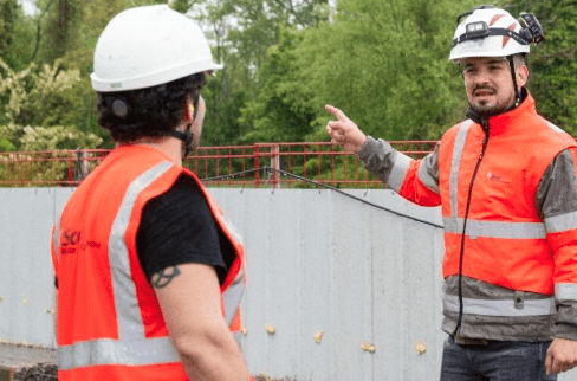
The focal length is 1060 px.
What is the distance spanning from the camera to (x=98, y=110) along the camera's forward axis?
2441 mm

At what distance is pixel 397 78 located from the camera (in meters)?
45.7

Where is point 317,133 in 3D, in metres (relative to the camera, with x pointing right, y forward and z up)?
(1.46, 53.32, 2.89)

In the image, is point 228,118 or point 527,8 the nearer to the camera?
point 527,8

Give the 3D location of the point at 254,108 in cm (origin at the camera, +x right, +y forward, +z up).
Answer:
(-185, 5816, 451)

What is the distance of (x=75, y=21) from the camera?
145 ft

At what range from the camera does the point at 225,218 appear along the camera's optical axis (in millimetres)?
2316

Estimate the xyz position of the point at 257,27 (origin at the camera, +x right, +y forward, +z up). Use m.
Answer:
(-1.69, 57.01, 8.76)

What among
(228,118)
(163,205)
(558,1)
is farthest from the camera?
(228,118)

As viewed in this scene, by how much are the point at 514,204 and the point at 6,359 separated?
6.85 metres

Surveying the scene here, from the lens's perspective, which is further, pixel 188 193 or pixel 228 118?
pixel 228 118

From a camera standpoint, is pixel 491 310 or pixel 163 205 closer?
pixel 163 205

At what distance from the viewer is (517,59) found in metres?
4.12

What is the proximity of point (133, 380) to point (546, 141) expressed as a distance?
85.2 inches

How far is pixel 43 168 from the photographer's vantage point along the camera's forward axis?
1112 cm

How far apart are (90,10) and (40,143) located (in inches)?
640

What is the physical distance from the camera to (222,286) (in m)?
2.26

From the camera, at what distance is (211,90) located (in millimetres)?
60687

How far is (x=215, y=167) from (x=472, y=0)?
3611 cm

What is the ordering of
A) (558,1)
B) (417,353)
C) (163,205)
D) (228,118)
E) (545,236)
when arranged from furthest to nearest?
(228,118), (558,1), (417,353), (545,236), (163,205)

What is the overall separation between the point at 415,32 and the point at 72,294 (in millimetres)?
43296

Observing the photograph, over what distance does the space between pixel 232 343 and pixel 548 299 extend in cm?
197

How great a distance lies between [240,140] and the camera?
6167 cm
